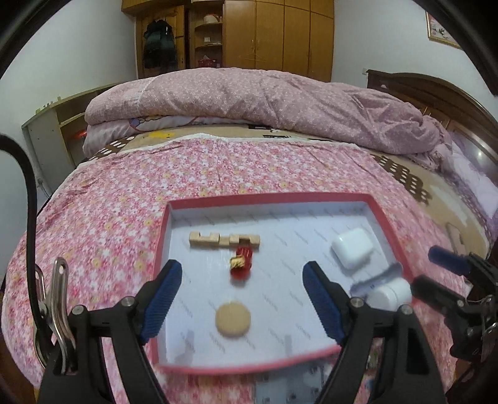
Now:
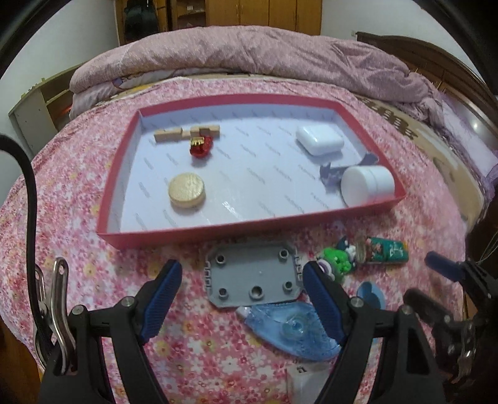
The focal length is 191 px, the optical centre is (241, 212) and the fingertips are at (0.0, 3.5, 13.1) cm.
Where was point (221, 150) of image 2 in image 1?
[261, 267]
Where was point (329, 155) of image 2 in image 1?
[360, 266]
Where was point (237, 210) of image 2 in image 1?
[280, 337]
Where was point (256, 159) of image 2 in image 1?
[294, 277]
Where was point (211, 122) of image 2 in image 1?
[248, 225]
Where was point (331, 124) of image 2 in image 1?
[361, 220]
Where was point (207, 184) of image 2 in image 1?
[250, 309]
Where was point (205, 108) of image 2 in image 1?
[242, 207]
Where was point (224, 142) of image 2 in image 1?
[264, 254]
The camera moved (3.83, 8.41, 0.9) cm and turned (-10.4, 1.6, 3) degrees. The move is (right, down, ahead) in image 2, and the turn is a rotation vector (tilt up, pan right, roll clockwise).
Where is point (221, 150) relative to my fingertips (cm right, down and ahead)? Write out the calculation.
Same point in image 1: (261, 267)
Lens distortion: small
Corrected for the turn = (261, 267) rotated by (10.4, -1.6, -3) degrees = (257, 230)
Shift in y = 230 − 150 = 80 px
Pixels from centre = 230 − 212 = 18 px
Depth = (focal length × move down − pixels from centre × move ahead) ÷ shift = (191 × 8.41 − 18 × 0.9) ÷ 80 = (1606.31 − 16.2) ÷ 80 = 1590.11 ÷ 80 = 19.9 cm
Right of the camera ≈ -2.1 cm
Down from the camera ≈ -6.7 cm
Offset = (right, down, depth) − fingertips = (-2.1, -6.7, 19.9) − (0.0, 3.5, 13.1) = (-2.1, -10.2, 6.8) cm
If I closed now, would that point be between the fingertips? no
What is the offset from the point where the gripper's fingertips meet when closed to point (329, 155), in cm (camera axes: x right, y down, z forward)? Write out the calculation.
Same point in image 1: (360, 266)
Lens distortion: too large to triangulate
Estimated depth ≈ 19.7 cm
Right of the camera ≈ 10.2 cm
Down from the camera ≈ -6.5 cm
Offset = (right, down, depth) − fingertips = (10.2, -6.5, 19.7) − (0.0, 3.5, 13.1) = (10.2, -10.0, 6.6) cm
If I closed now, would that point be between the fingertips? no
